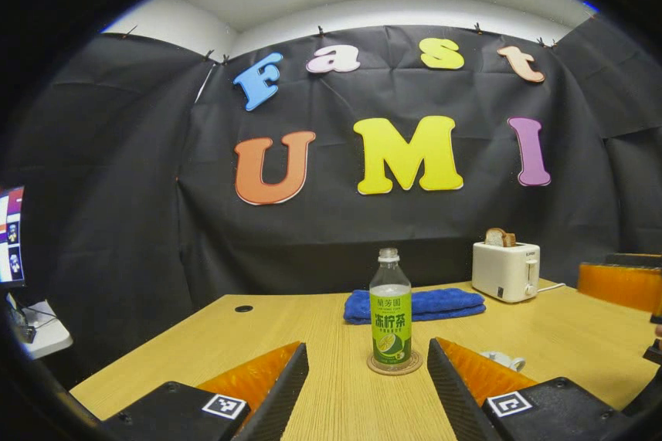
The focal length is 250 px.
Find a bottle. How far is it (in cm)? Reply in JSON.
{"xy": [388, 286], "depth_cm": 31.7}
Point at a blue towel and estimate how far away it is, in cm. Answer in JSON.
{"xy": [443, 303], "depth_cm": 51.9}
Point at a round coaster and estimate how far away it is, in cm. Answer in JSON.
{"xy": [412, 367], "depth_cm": 31.7}
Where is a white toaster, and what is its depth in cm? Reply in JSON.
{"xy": [505, 264], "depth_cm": 53.6}
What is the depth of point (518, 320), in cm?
42.1
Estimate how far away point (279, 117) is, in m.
0.752
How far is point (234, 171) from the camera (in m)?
0.747
